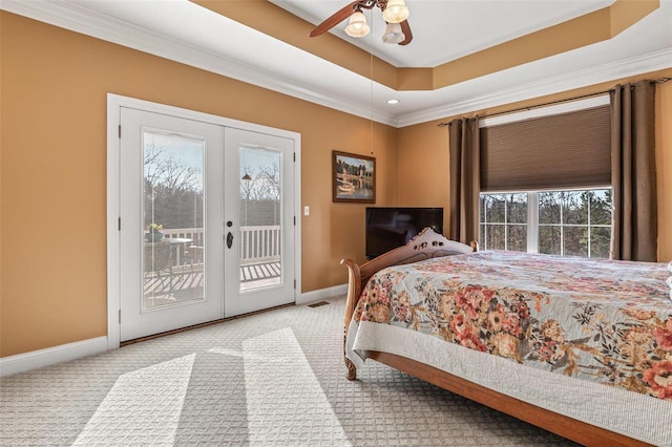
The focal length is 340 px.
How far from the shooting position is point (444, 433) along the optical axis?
175 cm

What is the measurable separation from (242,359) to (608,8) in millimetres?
4291

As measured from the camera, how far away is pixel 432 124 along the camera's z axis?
504cm

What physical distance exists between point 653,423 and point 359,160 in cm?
408

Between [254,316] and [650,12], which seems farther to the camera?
[254,316]

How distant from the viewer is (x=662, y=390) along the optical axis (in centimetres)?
124

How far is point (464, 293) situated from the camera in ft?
5.90

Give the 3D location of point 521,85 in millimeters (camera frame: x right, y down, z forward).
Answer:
(2211, -1648, 4055)

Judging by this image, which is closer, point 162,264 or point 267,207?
point 162,264

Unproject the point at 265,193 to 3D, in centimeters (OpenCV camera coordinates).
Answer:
(-80, -34, 385)

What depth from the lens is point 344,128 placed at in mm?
4738

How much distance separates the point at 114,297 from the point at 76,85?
66.7 inches

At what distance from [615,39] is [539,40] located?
2.05 feet

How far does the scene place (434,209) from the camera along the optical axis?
458cm

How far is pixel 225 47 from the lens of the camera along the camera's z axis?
316 cm

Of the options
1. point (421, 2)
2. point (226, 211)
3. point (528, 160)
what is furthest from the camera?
point (528, 160)

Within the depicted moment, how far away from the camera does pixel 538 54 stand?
3.39 m

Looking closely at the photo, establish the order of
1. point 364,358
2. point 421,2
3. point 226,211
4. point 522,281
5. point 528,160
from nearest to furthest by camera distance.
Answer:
point 522,281 → point 364,358 → point 421,2 → point 226,211 → point 528,160

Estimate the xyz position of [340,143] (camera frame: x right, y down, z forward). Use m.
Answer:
(0.07, -1.11, 4.68)

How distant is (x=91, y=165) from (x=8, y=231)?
70cm

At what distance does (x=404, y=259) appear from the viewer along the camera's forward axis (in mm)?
2557

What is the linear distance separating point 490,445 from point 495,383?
308mm

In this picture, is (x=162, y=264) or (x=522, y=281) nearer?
(x=522, y=281)
